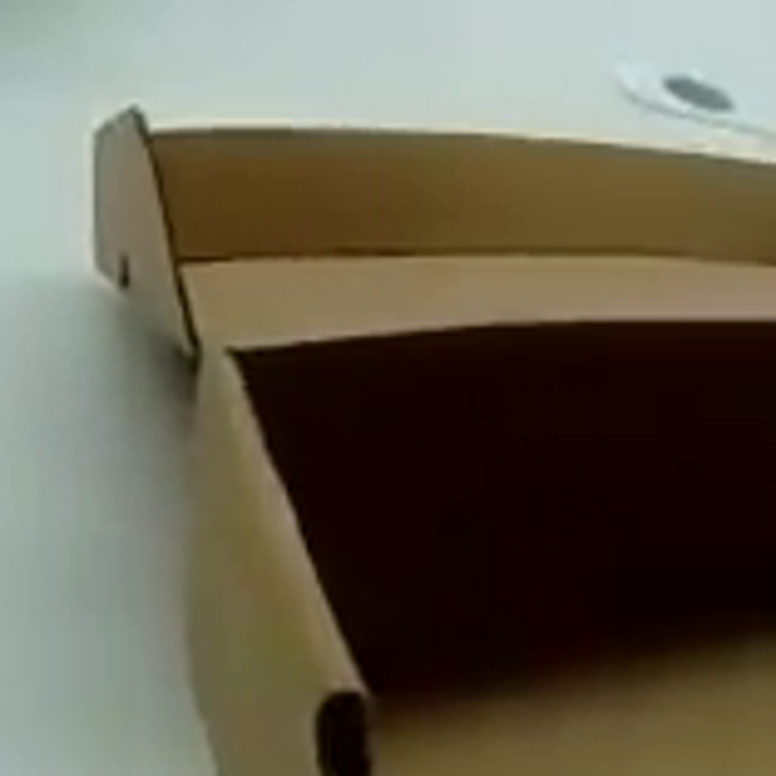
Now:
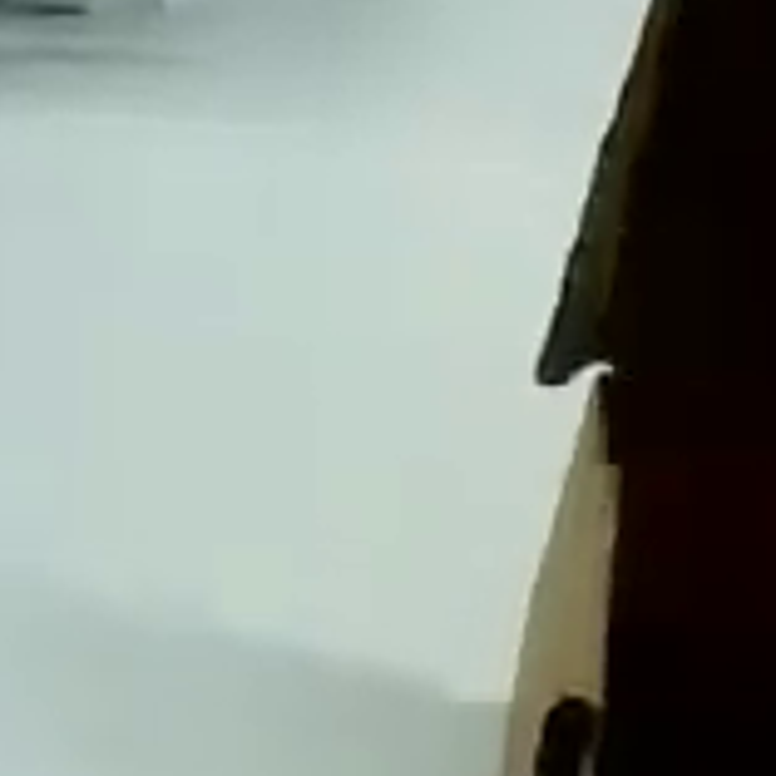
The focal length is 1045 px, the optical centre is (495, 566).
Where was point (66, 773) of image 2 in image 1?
[20, 715]
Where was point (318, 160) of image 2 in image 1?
[84, 118]
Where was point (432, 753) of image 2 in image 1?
hidden
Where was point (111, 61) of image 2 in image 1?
out of view
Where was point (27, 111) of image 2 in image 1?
out of view
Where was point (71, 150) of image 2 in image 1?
out of view
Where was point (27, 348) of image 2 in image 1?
out of view
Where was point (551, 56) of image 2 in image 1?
out of view
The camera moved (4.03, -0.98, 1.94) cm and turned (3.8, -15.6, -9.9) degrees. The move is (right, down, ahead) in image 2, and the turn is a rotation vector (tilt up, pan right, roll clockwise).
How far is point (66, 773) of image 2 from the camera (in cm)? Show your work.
Same point in image 1: (20, 715)
Lens distortion: too large to triangulate
Depth by eye: about 19.5 cm
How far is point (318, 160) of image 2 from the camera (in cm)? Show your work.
Same point in image 1: (84, 118)
Lens distortion: too large to triangulate
Depth by eye: about 37.1 cm
